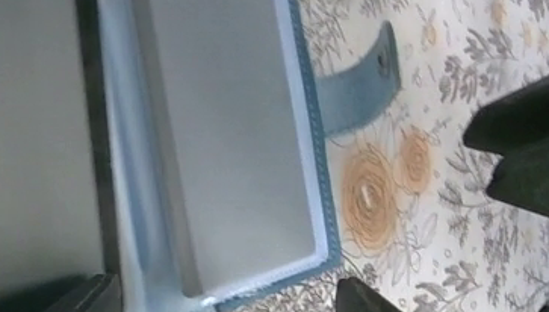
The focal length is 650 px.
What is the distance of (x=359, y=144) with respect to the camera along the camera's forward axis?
0.25 metres

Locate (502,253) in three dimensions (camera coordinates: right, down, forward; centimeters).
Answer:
(12.2, 5.3, 35.2)

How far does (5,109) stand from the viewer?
0.13 meters

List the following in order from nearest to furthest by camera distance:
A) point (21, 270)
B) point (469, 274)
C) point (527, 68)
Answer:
1. point (21, 270)
2. point (469, 274)
3. point (527, 68)

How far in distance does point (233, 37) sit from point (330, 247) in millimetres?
74

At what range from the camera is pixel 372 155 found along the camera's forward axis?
10.24 inches

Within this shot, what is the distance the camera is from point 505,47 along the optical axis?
38.3 centimetres

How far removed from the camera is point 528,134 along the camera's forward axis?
197mm

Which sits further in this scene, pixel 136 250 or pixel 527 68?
pixel 527 68

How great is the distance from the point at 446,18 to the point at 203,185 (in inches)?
7.85

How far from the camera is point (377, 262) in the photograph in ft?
0.83

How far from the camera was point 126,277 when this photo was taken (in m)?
0.15

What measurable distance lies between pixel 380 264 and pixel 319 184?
0.06 metres

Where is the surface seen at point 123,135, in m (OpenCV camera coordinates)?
(-0.036, -0.005, 0.152)

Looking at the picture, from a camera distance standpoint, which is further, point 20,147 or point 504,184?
point 504,184

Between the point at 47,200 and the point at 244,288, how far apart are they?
0.07m

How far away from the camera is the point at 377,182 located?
0.851ft

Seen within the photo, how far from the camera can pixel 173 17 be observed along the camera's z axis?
6.68 inches

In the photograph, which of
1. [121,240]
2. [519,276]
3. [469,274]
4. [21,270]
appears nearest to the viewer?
[21,270]

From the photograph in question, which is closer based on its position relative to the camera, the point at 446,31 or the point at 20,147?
the point at 20,147

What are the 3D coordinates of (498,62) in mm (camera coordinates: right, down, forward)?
(123, -51, 372)

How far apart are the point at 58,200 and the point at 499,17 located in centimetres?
31.2

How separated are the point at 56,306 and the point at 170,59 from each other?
7.4 cm
